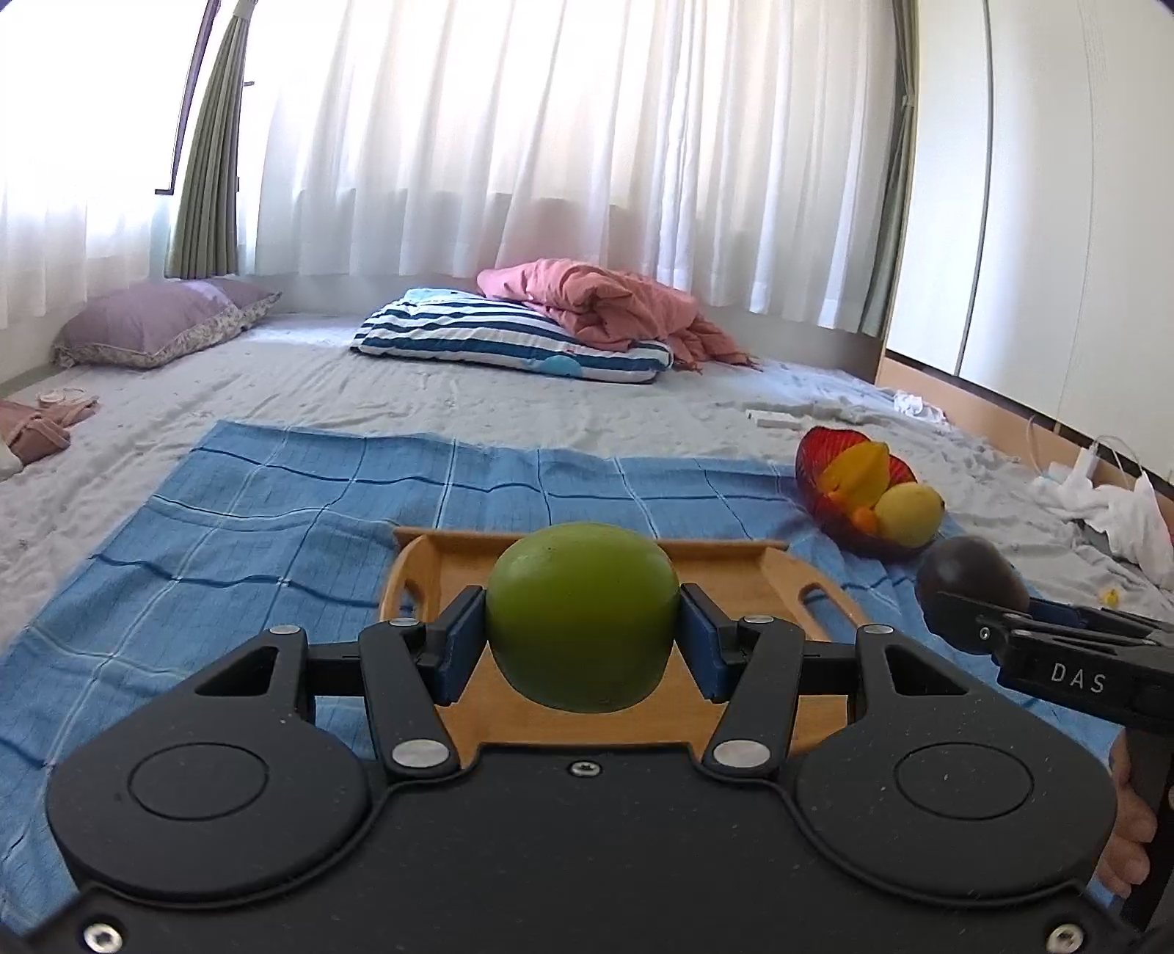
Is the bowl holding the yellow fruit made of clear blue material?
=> No, the bowl holding the yellow fruit is dark red.
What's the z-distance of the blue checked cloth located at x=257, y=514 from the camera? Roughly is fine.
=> The depth is 44 cm.
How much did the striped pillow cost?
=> Can't tell from the photo.
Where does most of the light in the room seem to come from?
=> Most of it is bright daylight coming through the white curtains.
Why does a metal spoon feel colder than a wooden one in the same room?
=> Metal conducts heat away from your hand faster than wood does.
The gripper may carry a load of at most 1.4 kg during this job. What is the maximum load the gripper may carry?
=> 1.4 kg
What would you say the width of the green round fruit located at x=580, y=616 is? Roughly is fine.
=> Something like 5 cm.
